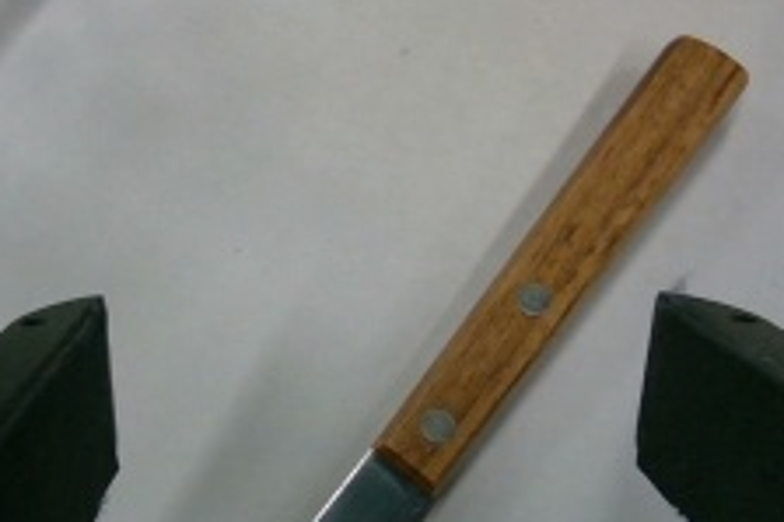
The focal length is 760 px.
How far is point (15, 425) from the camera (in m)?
0.071
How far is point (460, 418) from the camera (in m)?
0.126
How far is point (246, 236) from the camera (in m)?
0.147
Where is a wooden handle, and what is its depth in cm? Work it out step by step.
Position in the image: (687, 92)
Edge pixels: (526, 235), (590, 283)
Span in the image = √((590 - 526)² + (283 - 235)²) = 80 px
Physical span ≈ 1.4 cm
Distance = focal length · physical span / span in the image = 760 · 1.4 / 80 = 13.3 cm
